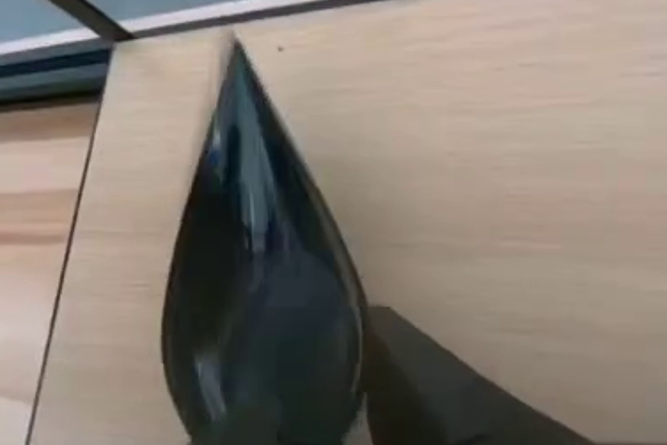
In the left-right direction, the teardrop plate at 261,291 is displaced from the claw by 0.02 metres left.
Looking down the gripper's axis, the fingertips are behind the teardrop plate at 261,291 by 0.02 metres.
